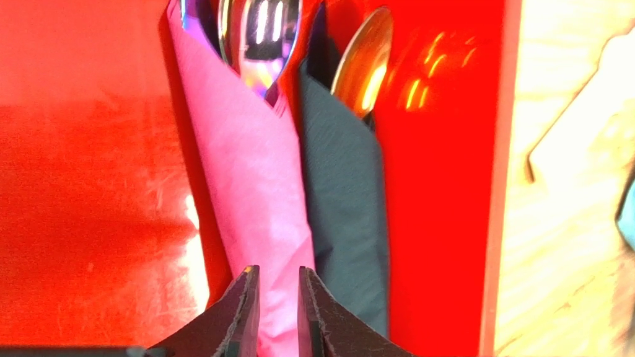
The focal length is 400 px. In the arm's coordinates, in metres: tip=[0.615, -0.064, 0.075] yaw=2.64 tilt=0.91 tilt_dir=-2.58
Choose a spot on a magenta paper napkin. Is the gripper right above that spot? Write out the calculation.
Magenta paper napkin: at (246, 136)
Spot straight below the gripper: (232, 257)
Error right in the picture ≈ 0.001 m
Error up in the picture ≈ 0.053 m
Picture right, in the arm's axes = (cos(yaw), sin(yaw)) = (cos(2.64), sin(2.64)) = (-0.877, 0.481)
Picture up, in the arm's axes = (-sin(yaw), cos(yaw)) = (-0.481, -0.877)
Move = error right · picture right + error up · picture up = 0.001 · (-0.877, 0.481) + 0.053 · (-0.481, -0.877) = (-0.026, -0.046) m
Goal = tip + move = (0.615, -0.064) + (-0.026, -0.046) = (0.589, -0.110) m
Distance to move = √((-0.026)² + (-0.046)²) = 0.053 m
Lined up (within 0.02 m)? 0.053 ≥ 0.02, so no
